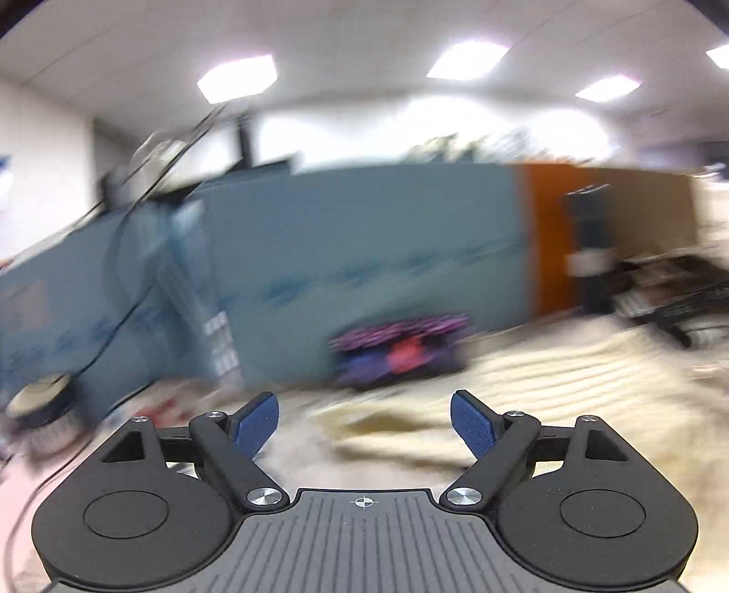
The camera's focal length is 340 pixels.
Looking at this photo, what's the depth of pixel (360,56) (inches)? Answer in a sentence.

The camera is separated from pixel (360,56) by 102.1 inches.

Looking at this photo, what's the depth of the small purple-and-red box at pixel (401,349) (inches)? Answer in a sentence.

The camera is separated from the small purple-and-red box at pixel (401,349) by 16.4 inches.

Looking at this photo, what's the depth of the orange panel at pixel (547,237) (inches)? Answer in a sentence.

The camera is separated from the orange panel at pixel (547,237) by 21.6 inches.

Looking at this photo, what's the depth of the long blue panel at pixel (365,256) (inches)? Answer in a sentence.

The camera is separated from the long blue panel at pixel (365,256) by 16.2 inches.

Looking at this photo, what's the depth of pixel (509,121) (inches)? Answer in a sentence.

The camera is separated from pixel (509,121) by 145.5 inches.

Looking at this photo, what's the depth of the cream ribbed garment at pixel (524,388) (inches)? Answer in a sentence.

The camera is separated from the cream ribbed garment at pixel (524,388) by 12.2 inches.

